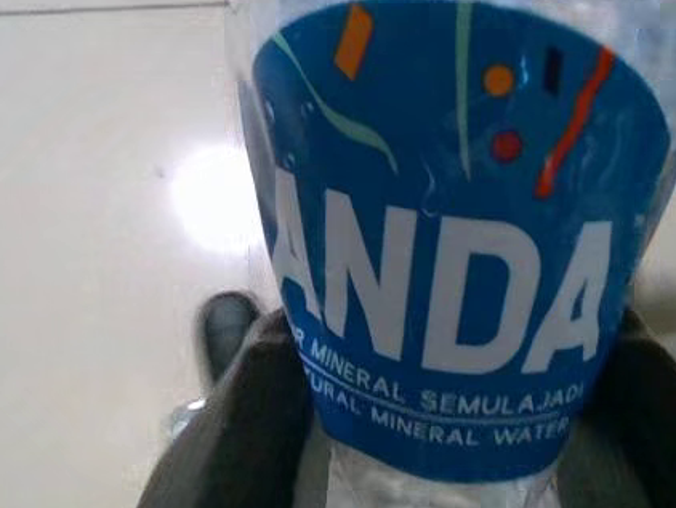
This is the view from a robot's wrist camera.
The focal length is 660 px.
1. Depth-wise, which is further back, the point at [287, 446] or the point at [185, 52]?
the point at [185, 52]
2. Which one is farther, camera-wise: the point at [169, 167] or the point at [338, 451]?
the point at [169, 167]
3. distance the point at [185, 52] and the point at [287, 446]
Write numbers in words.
five hundred ninety-seven millimetres
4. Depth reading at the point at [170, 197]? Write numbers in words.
six hundred twenty-one millimetres
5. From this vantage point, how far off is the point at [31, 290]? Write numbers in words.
six hundred eighteen millimetres
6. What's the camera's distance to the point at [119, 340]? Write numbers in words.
six hundred thirty-six millimetres
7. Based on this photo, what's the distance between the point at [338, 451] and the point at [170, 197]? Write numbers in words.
five hundred seventy-five millimetres
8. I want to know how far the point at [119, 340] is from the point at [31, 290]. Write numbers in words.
ninety millimetres
